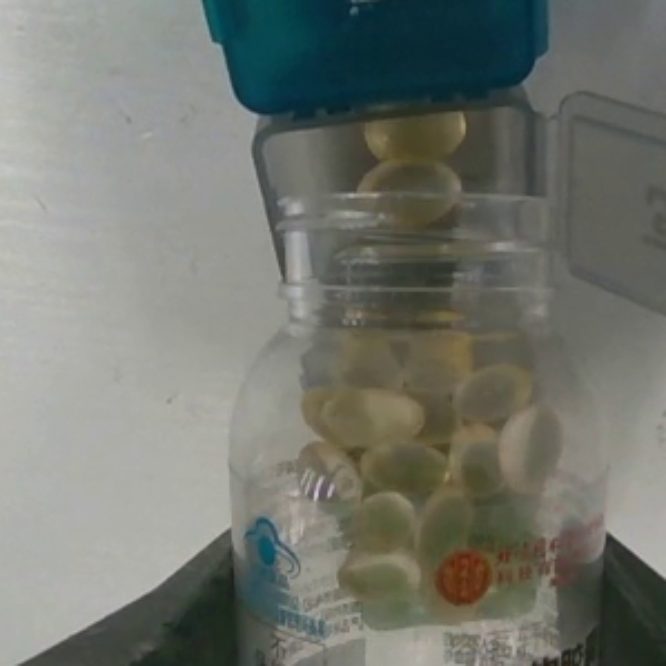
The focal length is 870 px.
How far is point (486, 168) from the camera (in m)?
0.105
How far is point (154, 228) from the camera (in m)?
0.145
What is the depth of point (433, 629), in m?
0.101
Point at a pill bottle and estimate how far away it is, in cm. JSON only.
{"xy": [417, 435], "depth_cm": 10.0}
